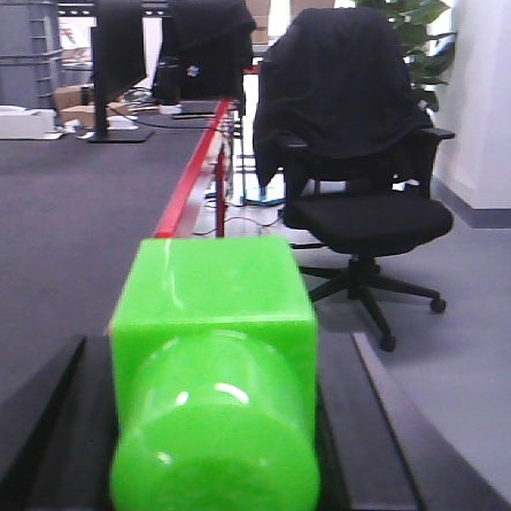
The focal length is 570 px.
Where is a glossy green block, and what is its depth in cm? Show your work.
Location: (215, 322)
Edges: (115, 373), (315, 373)
Size in pixels = 315 − 115 = 200 px
Real size ≈ 3.1 cm
Distance from the camera = focal length × real size / size in pixels = 570 × 3.1 / 200 = 8.8 cm
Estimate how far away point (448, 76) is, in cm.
297.9
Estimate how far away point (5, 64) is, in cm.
199.9
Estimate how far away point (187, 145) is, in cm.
155.0
